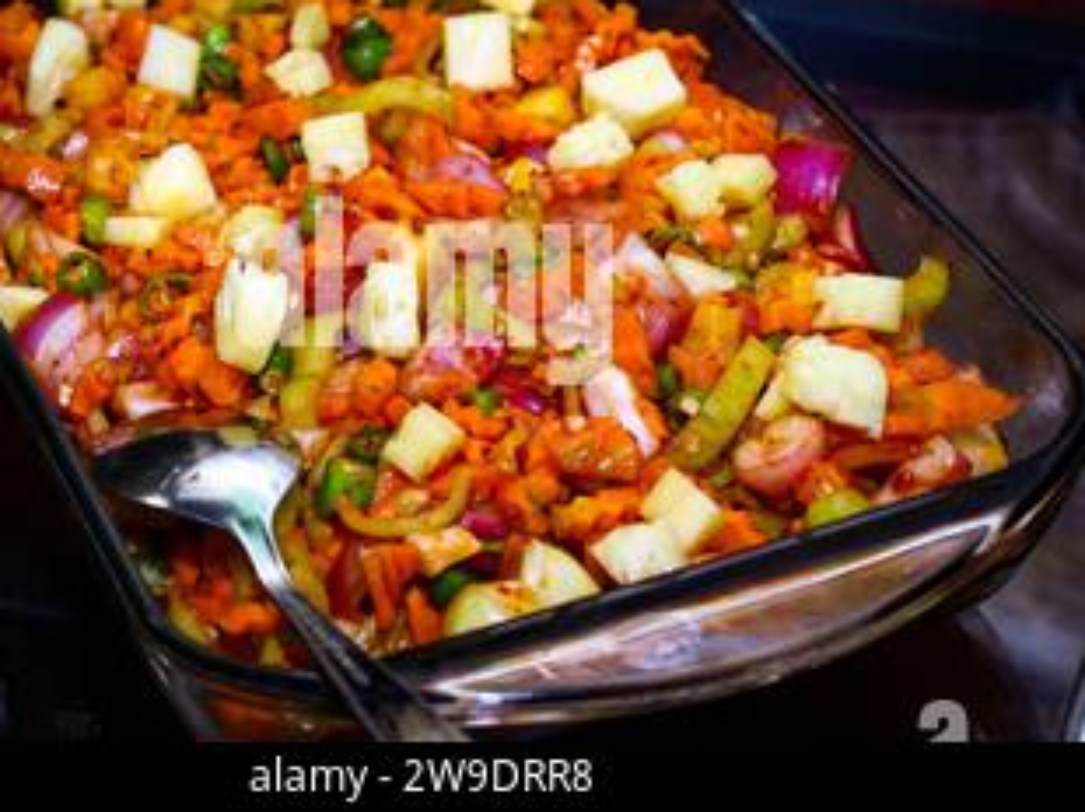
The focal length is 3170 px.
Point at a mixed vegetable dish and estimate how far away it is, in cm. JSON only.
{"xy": [418, 127], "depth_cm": 83.0}
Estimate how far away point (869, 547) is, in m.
0.697
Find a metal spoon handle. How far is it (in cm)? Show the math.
Pixel: (348, 659)
Edges: (239, 530), (425, 740)
Span in pixels = √((425 - 239)² + (740 - 530)²) = 281 px
Actual span ≈ 5.8 cm
Distance from the camera = focal length · actual span / span in pixels = 3170 · 5.8 / 281 = 65.4 cm
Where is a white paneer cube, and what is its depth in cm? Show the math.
Pixel: (250, 313)
Edges: (243, 369), (257, 264)
Span in pixels = √((257 - 243)² + (369 - 264)²) = 106 px
Actual span ≈ 2.6 cm
Distance from the camera = focal length · actual span / span in pixels = 3170 · 2.6 / 106 = 77.8 cm
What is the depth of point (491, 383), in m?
0.772
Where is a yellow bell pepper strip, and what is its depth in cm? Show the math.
Pixel: (726, 407)
Edges: (684, 467), (764, 344)
Span in pixels = √((764 - 684)² + (467 - 344)²) = 147 px
Actual span ≈ 3.5 cm
Distance from the camera = focal length · actual span / span in pixels = 3170 · 3.5 / 147 = 75.5 cm
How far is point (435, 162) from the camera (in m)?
0.825
